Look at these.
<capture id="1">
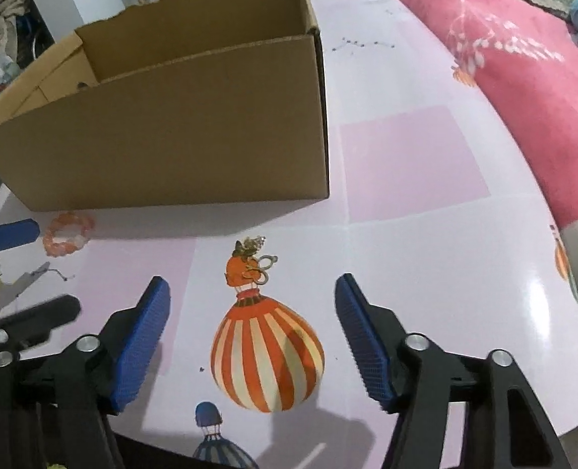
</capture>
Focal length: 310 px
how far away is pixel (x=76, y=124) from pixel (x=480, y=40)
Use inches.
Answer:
around 15.5 inches
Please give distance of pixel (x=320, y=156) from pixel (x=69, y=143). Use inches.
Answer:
around 6.3 inches
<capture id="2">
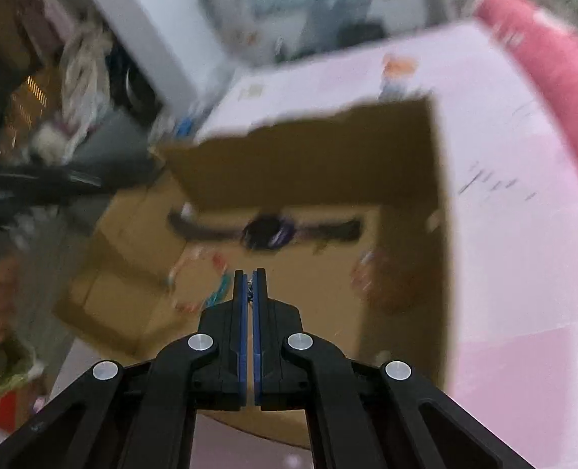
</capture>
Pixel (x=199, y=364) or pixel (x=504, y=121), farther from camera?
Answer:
pixel (x=504, y=121)
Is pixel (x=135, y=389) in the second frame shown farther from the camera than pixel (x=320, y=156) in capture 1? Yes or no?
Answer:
no
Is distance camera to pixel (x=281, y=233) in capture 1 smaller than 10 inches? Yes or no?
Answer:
yes
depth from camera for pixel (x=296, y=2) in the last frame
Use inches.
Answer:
around 60.0 inches
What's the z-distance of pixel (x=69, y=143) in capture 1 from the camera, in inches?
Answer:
around 6.2 inches
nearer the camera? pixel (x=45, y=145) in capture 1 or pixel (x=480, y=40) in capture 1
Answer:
pixel (x=45, y=145) in capture 1
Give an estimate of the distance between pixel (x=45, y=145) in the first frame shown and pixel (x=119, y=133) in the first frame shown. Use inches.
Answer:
around 2.7 inches
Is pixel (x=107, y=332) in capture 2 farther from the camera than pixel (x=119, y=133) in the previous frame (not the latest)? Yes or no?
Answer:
yes
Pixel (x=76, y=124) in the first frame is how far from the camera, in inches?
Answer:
around 5.6 inches
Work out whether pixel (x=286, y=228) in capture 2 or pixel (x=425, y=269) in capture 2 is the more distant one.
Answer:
pixel (x=286, y=228) in capture 2
